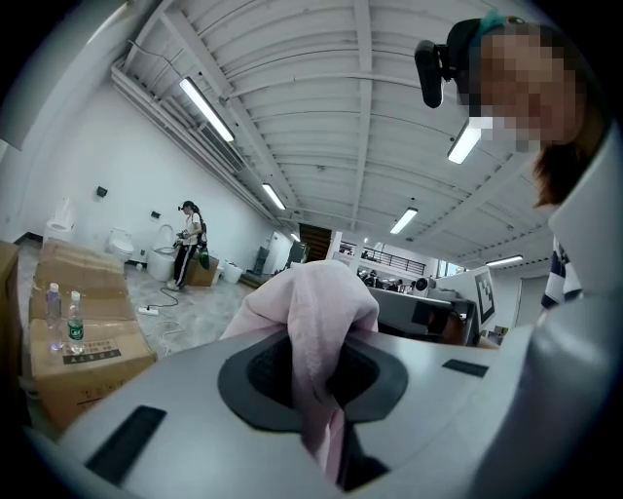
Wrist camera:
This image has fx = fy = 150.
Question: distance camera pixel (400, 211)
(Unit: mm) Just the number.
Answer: 2765

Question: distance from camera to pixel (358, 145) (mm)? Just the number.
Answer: 1619

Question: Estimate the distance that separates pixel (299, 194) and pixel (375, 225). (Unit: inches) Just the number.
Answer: 85.5

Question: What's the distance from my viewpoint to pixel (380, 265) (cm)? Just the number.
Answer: 500.1

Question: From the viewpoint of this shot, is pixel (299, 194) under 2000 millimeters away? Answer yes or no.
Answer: no

